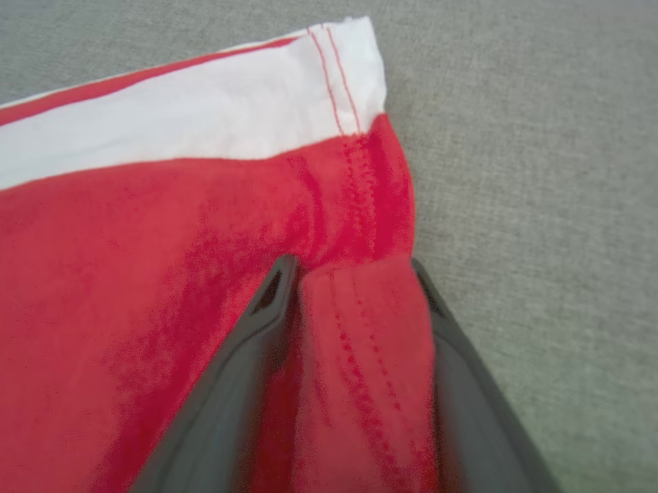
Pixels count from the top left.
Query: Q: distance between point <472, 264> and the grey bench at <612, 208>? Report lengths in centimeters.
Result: 4.6
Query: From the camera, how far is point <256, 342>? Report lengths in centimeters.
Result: 7.7
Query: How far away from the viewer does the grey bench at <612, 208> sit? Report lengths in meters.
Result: 0.095
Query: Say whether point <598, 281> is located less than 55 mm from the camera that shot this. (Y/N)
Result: N
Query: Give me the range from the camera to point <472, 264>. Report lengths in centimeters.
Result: 9.4
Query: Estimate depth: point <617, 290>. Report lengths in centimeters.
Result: 8.8
